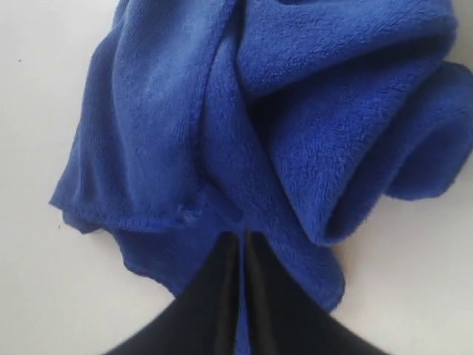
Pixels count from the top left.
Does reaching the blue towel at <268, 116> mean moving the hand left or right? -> Right
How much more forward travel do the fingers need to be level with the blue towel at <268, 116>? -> 0.056 m
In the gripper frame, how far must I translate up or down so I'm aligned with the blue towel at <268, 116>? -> 0.034 m up
